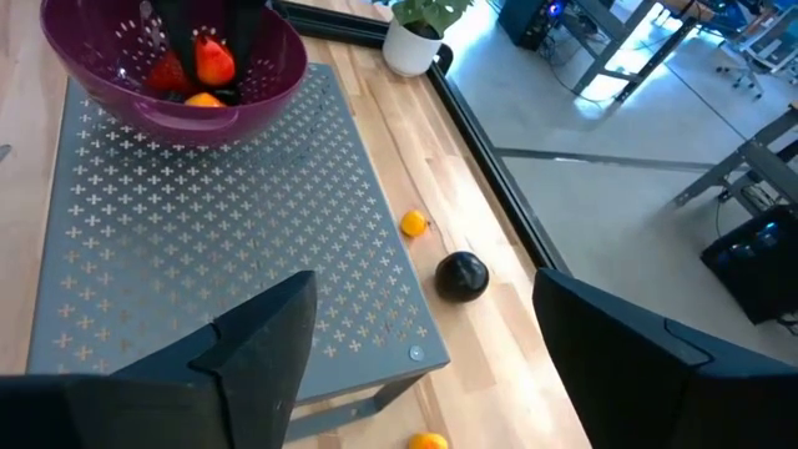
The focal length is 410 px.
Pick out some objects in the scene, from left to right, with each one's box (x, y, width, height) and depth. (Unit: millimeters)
- gray perforated metal stand: [29, 65, 420, 373], 241 mm
- purple colander: [41, 0, 267, 145], 268 mm
- green potted plant: [373, 0, 101, 76], 666 mm
- white plant pot: [383, 19, 58, 58], 693 mm
- small orange fruit: [400, 210, 28, 27], 489 mm
- dark purple round eggplant: [435, 252, 54, 50], 442 mm
- gray metal workbench: [564, 0, 148, 101], 2869 mm
- gray metal workbench: [673, 101, 125, 115], 2250 mm
- black computer tower: [701, 206, 97, 118], 2177 mm
- office chair: [716, 6, 82, 93], 4811 mm

